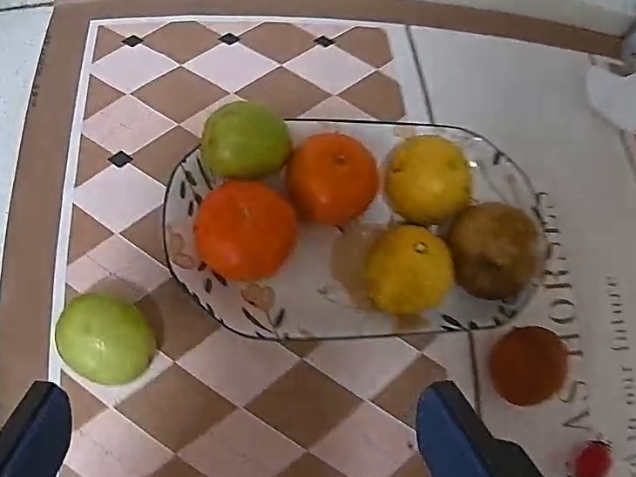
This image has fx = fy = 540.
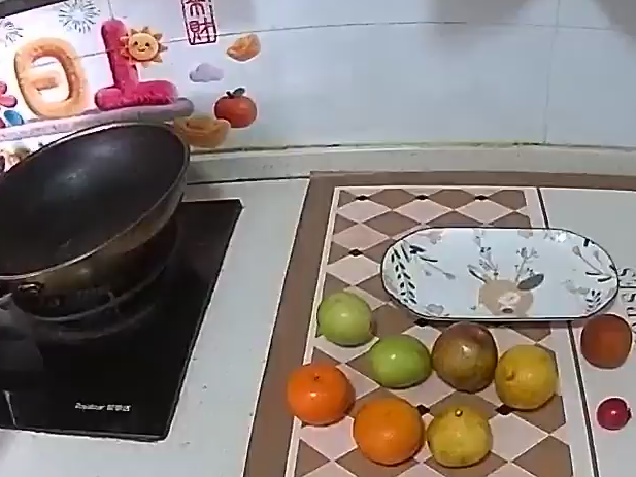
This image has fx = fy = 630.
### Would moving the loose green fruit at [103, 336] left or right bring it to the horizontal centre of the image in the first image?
Right

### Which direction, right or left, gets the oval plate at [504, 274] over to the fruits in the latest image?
Left

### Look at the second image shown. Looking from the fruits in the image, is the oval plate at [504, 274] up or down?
Up

